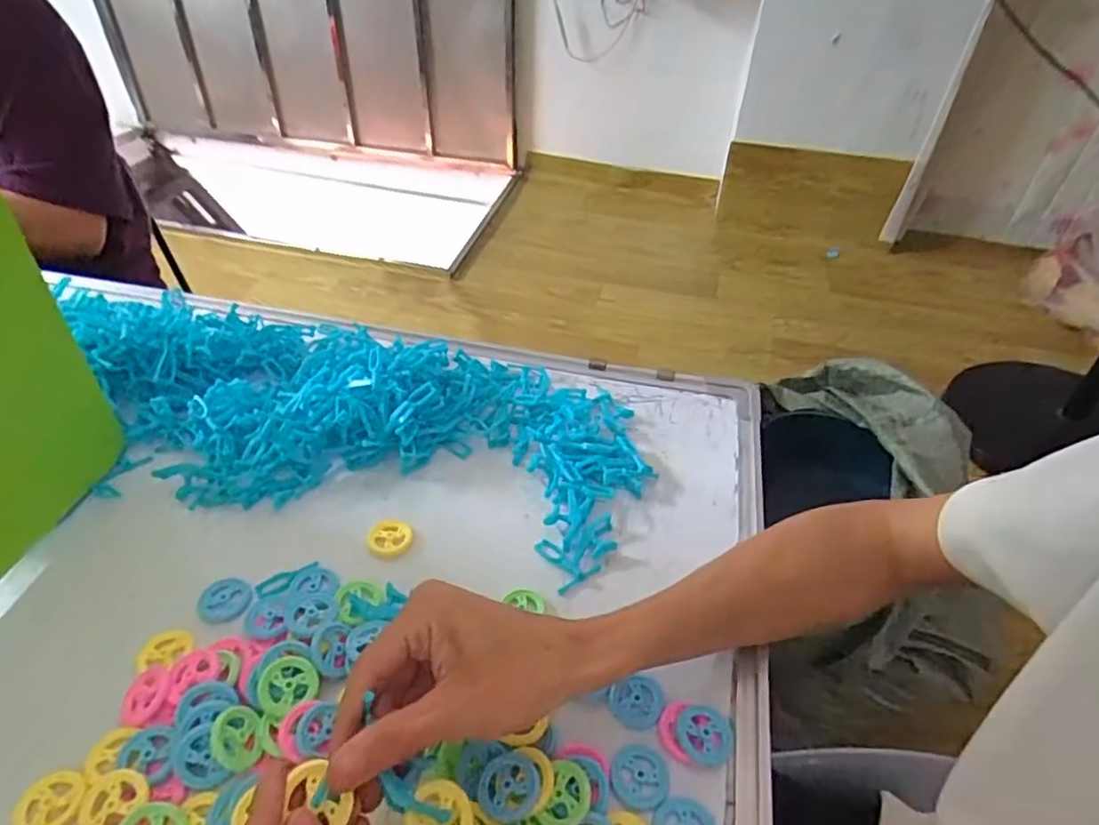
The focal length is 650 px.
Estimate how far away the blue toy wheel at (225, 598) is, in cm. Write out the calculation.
Edge pixels: (198, 600), (252, 600)
True span ≈ 3.3 cm
Apparent span = 252 - 198 = 54 px
Distance = focal length · true span / apparent span = 650 · 3.3 / 54 = 39.7 cm
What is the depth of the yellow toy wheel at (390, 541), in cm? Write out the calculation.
Edge pixels: (366, 539), (414, 539)
True span ≈ 3.2 cm
Apparent span = 414 - 366 = 48 px
Distance = focal length · true span / apparent span = 650 · 3.2 / 48 = 43.3 cm
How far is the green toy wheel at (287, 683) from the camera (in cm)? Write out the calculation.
Edge pixels: (258, 706), (316, 670)
True span ≈ 3.7 cm
Apparent span = √((316 - 258)² + (706 - 670)²) = 68 px
Distance = focal length · true span / apparent span = 650 · 3.7 / 68 = 35.4 cm
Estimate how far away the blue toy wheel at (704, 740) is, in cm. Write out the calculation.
Edge pixels: (703, 705), (703, 767)
True span ≈ 3.3 cm
Apparent span = 767 - 705 = 62 px
Distance = focal length · true span / apparent span = 650 · 3.3 / 62 = 34.6 cm
